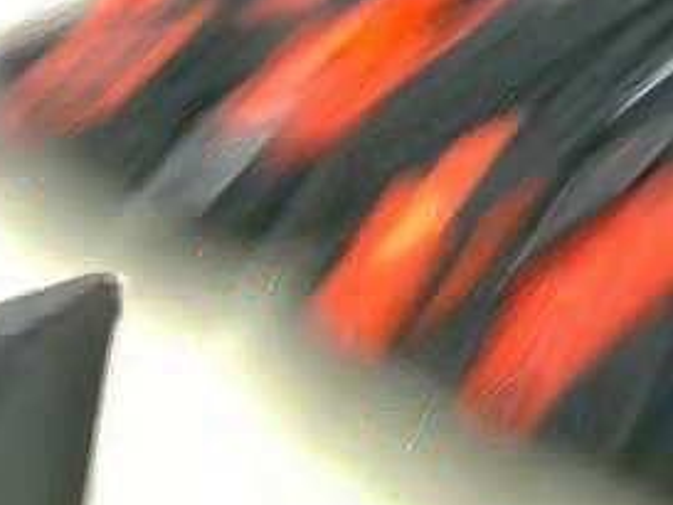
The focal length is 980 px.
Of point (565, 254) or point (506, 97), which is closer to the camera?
point (565, 254)

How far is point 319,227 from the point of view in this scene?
0.212m

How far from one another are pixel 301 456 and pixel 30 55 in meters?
0.176

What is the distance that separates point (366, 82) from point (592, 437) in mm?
122

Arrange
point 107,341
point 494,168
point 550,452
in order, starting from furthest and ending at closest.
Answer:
point 494,168
point 550,452
point 107,341

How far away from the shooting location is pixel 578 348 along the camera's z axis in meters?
0.171

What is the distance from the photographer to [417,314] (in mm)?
188

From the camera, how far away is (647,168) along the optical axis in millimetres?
212

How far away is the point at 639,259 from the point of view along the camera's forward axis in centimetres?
18.5

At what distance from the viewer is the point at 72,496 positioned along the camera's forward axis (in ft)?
0.292

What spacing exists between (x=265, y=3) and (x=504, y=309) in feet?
0.496

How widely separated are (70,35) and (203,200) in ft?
0.314

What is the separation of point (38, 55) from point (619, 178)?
17.7cm

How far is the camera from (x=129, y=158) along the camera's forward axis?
0.248 m

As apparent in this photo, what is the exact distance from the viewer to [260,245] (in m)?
0.221

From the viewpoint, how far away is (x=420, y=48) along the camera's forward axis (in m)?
0.265

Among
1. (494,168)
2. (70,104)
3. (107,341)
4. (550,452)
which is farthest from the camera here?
(70,104)

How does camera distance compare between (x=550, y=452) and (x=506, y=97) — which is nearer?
(x=550, y=452)

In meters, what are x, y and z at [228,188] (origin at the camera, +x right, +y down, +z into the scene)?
(-0.025, -0.015, 0.231)

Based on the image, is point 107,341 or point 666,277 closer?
point 107,341

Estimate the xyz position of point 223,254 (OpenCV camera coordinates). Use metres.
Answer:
(-0.026, 0.000, 0.225)

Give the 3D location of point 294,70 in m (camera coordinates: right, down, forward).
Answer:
(-0.011, -0.049, 0.261)
